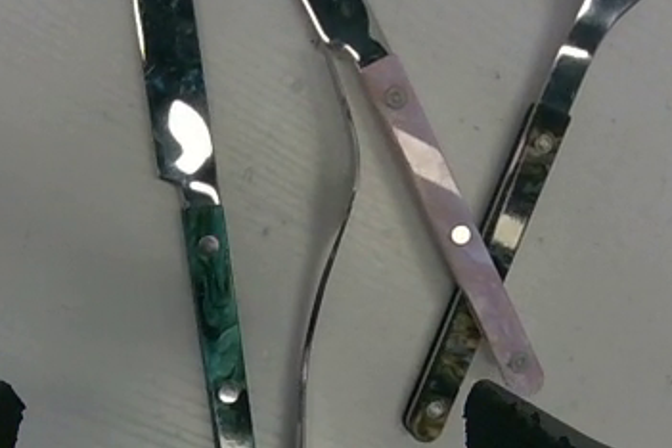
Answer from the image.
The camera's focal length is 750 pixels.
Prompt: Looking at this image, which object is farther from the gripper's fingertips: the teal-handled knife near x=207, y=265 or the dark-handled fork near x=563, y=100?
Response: dark-handled fork

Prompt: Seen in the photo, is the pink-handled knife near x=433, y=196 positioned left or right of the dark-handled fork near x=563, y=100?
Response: left

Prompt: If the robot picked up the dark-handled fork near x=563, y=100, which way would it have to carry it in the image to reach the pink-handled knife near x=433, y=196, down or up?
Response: down

